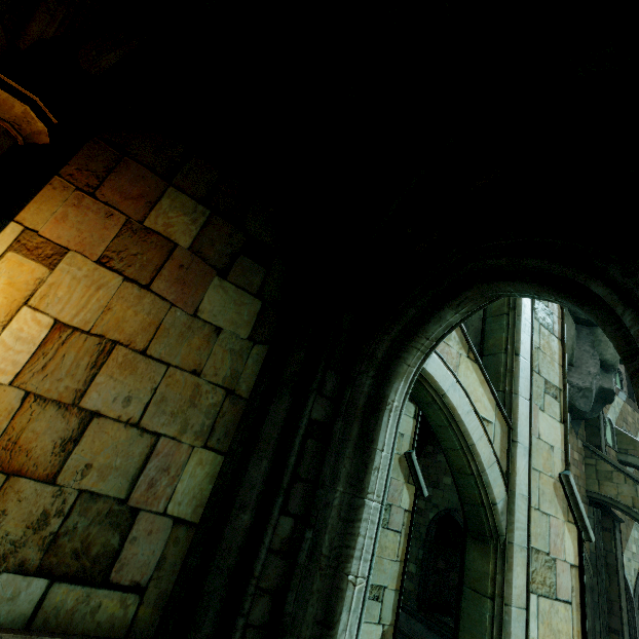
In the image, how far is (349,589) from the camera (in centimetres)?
335

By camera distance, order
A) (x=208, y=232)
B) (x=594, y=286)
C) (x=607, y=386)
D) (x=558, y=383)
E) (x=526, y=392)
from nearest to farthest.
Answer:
(x=594, y=286)
(x=208, y=232)
(x=526, y=392)
(x=558, y=383)
(x=607, y=386)

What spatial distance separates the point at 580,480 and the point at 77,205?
75.8 ft

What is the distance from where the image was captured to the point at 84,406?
3476 mm

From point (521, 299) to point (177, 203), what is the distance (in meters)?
7.32

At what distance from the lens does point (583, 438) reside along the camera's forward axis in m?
18.3

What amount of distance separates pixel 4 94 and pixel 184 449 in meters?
4.02

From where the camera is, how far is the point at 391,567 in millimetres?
9110

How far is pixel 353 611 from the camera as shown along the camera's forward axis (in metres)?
3.32

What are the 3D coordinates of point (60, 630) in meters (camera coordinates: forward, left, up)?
(3.02, 2.39, -2.86)

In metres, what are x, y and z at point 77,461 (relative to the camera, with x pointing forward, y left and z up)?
(3.35, 2.47, -1.45)

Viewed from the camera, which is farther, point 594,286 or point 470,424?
point 470,424

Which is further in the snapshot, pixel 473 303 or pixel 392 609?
pixel 392 609

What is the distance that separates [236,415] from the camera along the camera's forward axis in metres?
4.31

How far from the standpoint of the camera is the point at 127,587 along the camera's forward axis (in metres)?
3.34

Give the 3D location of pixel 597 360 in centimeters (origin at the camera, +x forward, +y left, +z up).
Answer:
(1703, -1426, -208)

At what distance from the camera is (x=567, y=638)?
5.79 meters

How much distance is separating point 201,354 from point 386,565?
28.1 ft

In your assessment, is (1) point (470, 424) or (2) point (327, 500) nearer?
(2) point (327, 500)

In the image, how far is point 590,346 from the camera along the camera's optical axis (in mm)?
17427

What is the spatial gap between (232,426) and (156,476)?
976 mm

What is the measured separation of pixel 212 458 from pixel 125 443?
38.7 inches

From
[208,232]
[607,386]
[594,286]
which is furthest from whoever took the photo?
[607,386]
